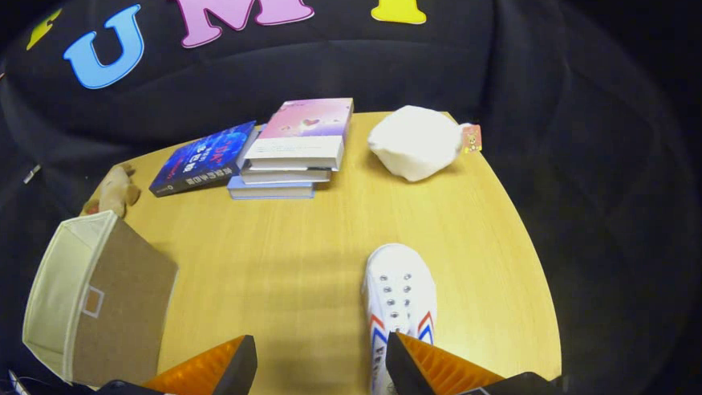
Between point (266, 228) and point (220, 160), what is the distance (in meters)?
0.195

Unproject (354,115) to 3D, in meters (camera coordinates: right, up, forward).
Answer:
(0.014, 0.278, 0.740)

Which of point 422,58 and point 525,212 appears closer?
point 422,58

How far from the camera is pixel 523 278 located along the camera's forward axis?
317mm

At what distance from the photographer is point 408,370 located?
9.4 centimetres

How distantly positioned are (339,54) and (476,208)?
58.1 cm

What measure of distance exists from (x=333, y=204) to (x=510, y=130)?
73.8 centimetres

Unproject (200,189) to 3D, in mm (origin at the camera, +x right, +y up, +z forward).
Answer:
(-335, 33, 525)

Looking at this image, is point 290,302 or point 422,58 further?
point 422,58

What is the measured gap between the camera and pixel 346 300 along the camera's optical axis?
319 mm

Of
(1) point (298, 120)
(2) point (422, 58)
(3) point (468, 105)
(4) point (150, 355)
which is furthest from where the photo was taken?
(3) point (468, 105)

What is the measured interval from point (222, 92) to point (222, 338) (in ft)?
2.402

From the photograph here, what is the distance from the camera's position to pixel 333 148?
41.8cm

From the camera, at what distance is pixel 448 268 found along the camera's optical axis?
0.346m

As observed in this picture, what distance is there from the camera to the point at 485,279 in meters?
0.325

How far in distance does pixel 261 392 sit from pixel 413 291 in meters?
0.238

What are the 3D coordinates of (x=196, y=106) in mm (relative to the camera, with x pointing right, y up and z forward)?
(-461, 348, 674)

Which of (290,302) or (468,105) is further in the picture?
(468,105)

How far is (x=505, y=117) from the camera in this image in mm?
775

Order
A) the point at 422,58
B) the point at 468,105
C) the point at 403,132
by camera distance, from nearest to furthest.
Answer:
the point at 403,132, the point at 422,58, the point at 468,105

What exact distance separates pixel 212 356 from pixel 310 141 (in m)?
0.401

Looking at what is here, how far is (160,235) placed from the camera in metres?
0.429

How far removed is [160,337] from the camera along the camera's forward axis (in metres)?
0.261
